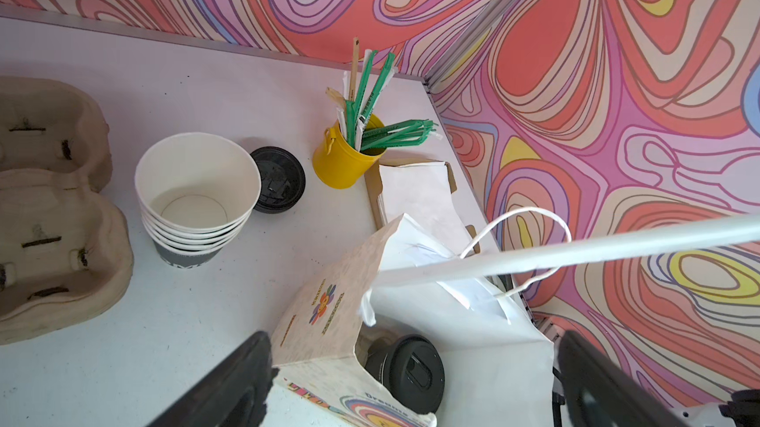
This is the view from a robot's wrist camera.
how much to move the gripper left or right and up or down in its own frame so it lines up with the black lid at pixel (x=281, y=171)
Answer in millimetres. The gripper should go 206 millimetres to the left and 106 millimetres down.
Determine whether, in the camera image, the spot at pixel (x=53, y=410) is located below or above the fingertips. In the camera image, the spot at pixel (x=53, y=410) is below the fingertips.
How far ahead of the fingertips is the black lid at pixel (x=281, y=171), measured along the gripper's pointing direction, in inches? Close to 14.1 inches.
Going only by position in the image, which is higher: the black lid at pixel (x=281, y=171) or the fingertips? The black lid at pixel (x=281, y=171) is higher in the image.
